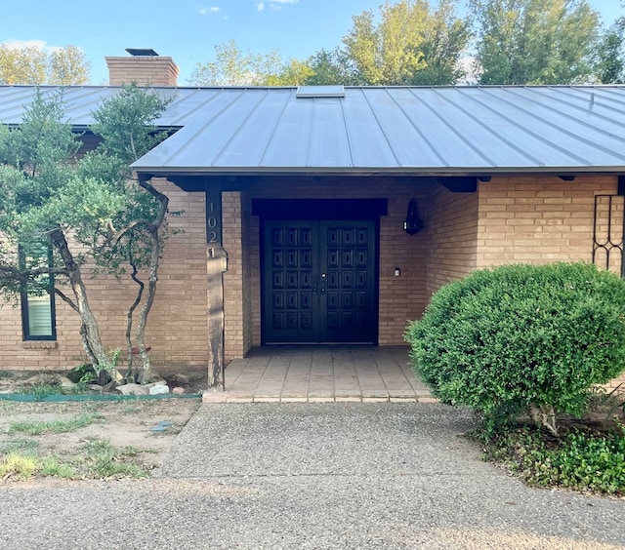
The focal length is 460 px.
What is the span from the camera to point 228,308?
7133 millimetres

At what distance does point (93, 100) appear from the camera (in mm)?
8391

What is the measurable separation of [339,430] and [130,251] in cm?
369

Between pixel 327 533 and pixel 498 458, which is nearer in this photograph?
pixel 327 533

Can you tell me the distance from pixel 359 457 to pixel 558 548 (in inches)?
63.5

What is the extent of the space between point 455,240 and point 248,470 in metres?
4.29

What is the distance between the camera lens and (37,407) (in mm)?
5371

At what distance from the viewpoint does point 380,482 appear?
3533 millimetres

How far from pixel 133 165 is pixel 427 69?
24.0 meters

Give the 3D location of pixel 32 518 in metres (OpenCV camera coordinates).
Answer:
(-1.90, 1.66, 3.10)

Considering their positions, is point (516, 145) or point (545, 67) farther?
point (545, 67)

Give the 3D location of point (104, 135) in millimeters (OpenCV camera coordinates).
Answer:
(-2598, -1746, 5672)

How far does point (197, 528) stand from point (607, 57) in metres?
28.8

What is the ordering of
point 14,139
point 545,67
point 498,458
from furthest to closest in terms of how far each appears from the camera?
point 545,67 > point 14,139 > point 498,458

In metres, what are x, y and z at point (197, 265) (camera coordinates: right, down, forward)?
(-1.82, -0.15, 7.22)

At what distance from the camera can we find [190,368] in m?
7.13

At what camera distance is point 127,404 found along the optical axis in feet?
17.9

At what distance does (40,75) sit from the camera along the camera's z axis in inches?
1032

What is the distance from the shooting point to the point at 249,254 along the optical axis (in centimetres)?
798

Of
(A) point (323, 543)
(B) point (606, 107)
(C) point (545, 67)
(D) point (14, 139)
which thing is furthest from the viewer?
(C) point (545, 67)

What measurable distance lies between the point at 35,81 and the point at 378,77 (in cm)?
1892

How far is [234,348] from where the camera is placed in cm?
717
